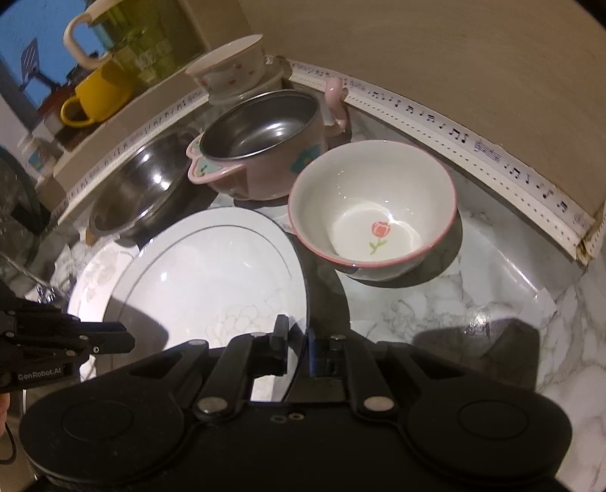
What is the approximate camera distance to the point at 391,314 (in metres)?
0.193

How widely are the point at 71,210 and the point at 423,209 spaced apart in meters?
0.521

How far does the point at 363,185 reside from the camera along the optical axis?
22.7 cm

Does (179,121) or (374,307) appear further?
(179,121)

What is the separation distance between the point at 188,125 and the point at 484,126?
42.0 cm

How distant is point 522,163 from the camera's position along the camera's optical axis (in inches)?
5.44

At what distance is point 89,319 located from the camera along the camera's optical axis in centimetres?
28.1

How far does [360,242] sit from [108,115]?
428 millimetres

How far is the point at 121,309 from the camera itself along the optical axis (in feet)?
0.689

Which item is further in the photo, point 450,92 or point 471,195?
point 471,195

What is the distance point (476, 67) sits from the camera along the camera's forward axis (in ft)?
0.398

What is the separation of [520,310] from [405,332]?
0.095 m

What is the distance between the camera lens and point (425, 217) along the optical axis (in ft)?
0.654

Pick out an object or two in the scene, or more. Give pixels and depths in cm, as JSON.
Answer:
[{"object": "white strip", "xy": [455, 133], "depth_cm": 18.2}, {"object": "rose bowl", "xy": [375, 212], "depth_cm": 23.4}, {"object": "marble counter", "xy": [455, 303], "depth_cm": 18.1}]

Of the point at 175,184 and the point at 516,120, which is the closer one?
the point at 516,120

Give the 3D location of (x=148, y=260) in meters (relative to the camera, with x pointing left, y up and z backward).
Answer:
(0.131, -0.003, -0.223)

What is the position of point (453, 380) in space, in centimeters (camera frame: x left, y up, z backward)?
(-4.1, -3.3, -6.1)

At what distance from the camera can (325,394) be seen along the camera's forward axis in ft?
0.524
